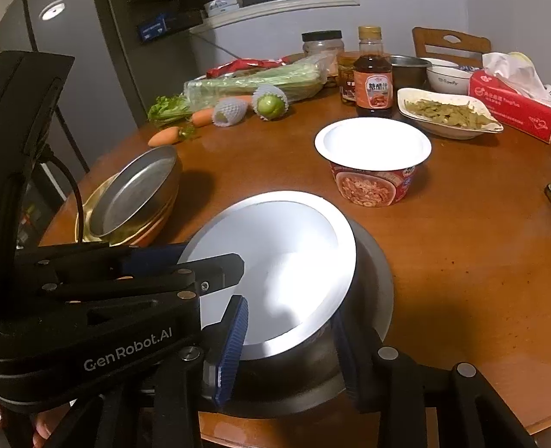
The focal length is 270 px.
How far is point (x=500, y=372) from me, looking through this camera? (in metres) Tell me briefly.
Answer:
Measured from the camera, point (x=500, y=372) is 0.103 m away.
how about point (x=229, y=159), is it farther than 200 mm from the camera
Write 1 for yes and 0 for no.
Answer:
1
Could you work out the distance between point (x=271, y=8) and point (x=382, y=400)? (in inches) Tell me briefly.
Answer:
The distance separating point (x=271, y=8) and point (x=382, y=400) is roughly 60.6 in.
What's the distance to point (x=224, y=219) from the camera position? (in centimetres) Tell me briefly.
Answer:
The range from the camera to point (x=224, y=219) is 17.3 cm.
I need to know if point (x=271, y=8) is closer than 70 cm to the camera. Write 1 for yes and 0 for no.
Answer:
0
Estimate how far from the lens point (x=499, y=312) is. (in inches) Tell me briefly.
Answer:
The camera sees point (x=499, y=312) at a depth of 5.2 in.
